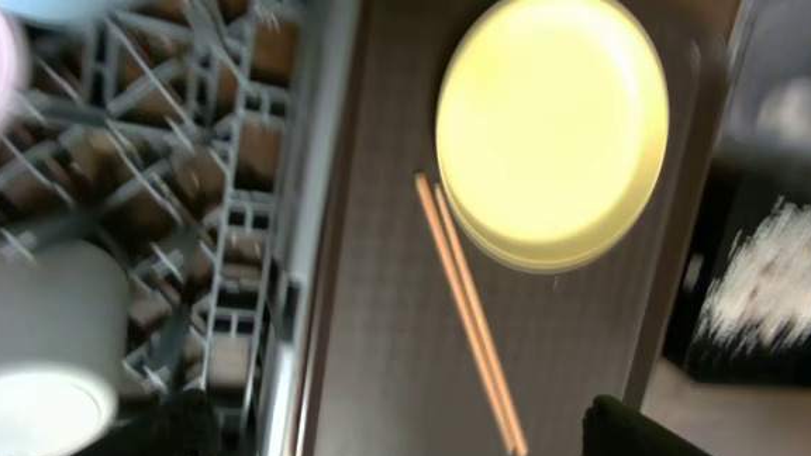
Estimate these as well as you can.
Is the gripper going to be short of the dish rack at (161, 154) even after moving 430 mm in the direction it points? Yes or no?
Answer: no
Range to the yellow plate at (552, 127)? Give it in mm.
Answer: 330 mm
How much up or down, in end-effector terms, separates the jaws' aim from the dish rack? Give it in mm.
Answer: 11 mm up
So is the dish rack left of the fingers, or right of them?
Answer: left
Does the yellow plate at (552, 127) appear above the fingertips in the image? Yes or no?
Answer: yes
